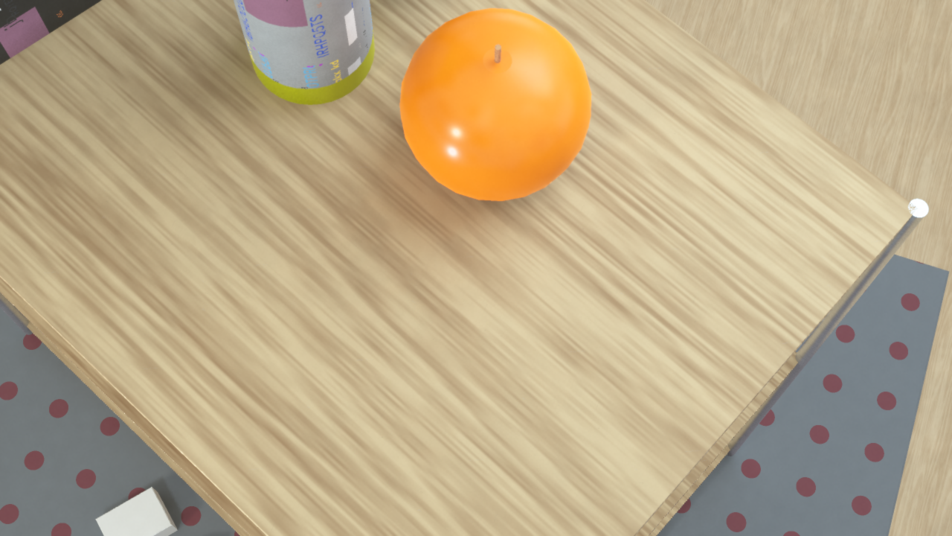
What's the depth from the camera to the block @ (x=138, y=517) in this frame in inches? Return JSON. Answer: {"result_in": 37.9}
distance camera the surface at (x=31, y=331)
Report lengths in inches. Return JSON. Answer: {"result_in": 40.6}
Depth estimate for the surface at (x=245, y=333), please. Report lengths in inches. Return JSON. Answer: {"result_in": 22.2}
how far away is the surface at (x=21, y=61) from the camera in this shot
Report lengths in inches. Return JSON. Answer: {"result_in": 24.1}
